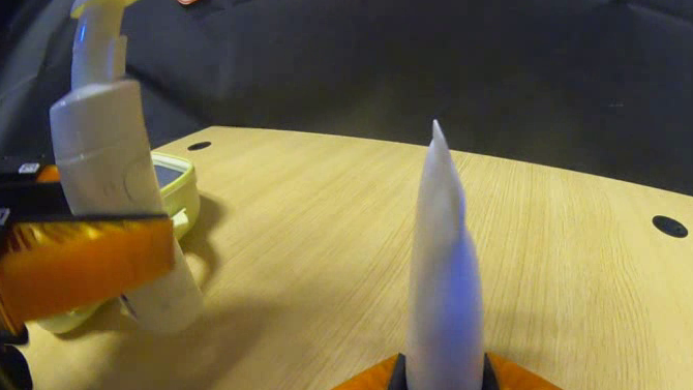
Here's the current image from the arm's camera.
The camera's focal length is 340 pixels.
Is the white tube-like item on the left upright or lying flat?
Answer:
It is roughly upright, with a slight tilt.
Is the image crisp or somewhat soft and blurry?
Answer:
Somewhat soft and blurry
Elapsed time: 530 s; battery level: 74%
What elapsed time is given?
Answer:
530 s
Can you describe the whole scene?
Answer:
A light wood-grain table stands in front of a dark backdrop. A white pointed shape rises from the bottom edge between orange parts, while on the left a white tube-like item is next to an orange and black part. A pale yellow-green object sits partly hidden behind the white item.
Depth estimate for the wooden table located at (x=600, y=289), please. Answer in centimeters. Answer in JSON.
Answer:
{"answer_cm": 22.0}
